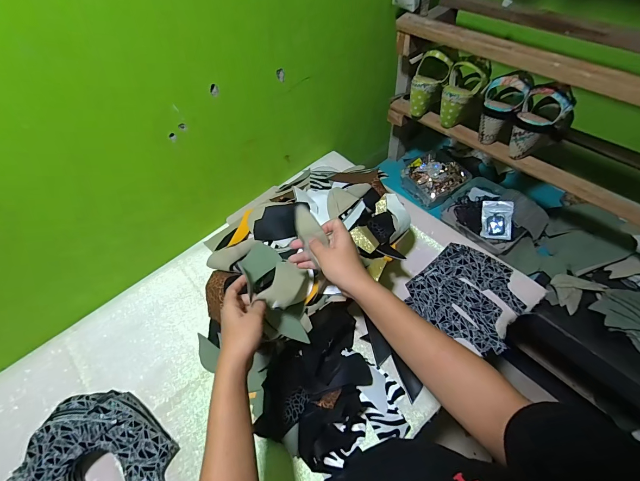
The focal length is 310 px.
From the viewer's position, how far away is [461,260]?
65.8 cm

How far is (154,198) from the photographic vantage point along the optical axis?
63.2 centimetres

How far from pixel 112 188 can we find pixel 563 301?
0.971 meters

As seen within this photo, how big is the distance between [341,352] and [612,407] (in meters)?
0.903

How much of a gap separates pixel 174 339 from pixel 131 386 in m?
0.104

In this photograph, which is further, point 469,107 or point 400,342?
point 469,107

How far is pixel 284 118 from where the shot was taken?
72.0 centimetres

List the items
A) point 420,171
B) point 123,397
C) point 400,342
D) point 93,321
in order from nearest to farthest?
point 400,342, point 123,397, point 93,321, point 420,171

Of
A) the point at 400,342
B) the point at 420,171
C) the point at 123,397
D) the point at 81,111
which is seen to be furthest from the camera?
the point at 420,171

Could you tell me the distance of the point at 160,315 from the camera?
0.657 metres

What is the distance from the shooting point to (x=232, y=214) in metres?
0.783

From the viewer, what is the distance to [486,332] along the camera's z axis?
586 millimetres

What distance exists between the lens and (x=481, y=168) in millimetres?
1019

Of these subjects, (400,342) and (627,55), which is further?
(627,55)

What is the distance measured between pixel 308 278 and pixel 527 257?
0.590 meters

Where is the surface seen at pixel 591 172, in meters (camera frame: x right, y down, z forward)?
(0.679, -0.171, 0.782)

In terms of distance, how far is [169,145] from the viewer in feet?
1.898

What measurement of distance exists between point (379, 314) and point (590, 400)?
3.292 ft

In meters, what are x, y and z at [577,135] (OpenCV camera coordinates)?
(0.597, -0.243, 0.725)

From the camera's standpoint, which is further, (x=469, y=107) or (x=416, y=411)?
(x=469, y=107)

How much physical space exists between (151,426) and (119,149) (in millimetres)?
461

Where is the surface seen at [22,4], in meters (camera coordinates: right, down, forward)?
(-0.342, -0.271, 0.360)

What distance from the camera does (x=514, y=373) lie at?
120.8 centimetres
